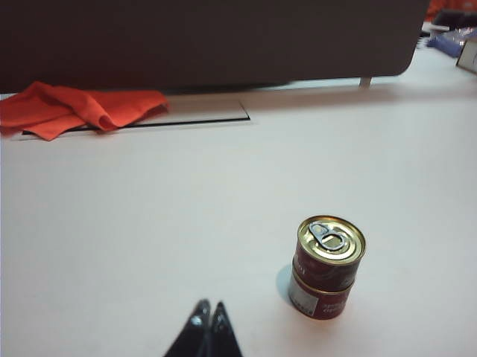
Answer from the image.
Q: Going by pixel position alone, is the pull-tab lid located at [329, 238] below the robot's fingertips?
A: No.
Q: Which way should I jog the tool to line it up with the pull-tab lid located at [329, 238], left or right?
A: Right.
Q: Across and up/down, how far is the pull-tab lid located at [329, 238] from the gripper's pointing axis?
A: Right: 3 inches; down: 4 inches.
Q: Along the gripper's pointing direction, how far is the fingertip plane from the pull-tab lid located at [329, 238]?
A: 6 inches.
